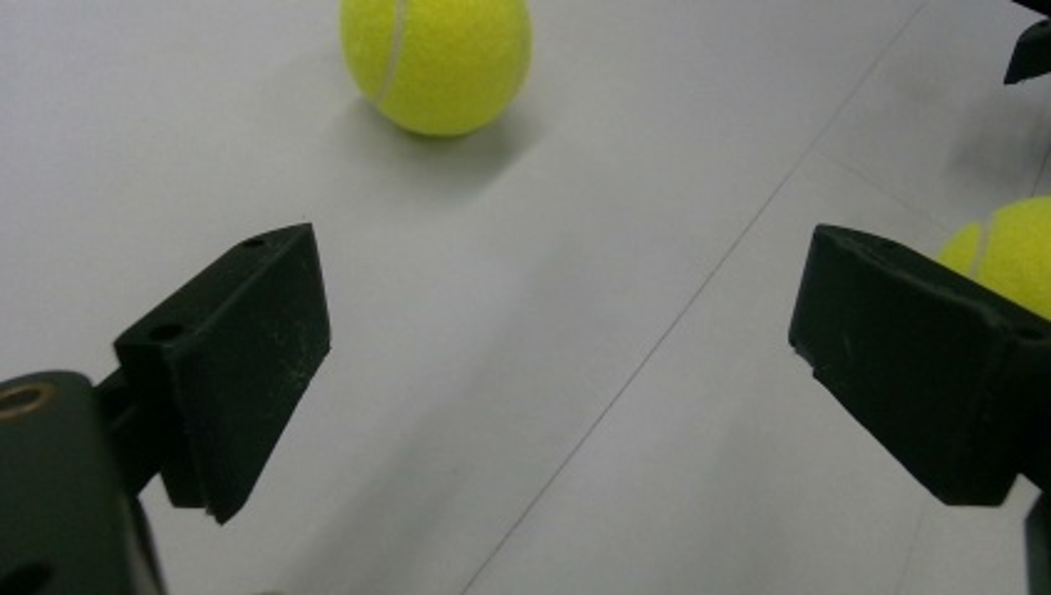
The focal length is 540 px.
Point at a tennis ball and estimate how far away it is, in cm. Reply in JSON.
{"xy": [435, 53], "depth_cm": 16.4}
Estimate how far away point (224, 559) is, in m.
0.129
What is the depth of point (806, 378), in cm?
18.1
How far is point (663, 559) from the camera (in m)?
0.144
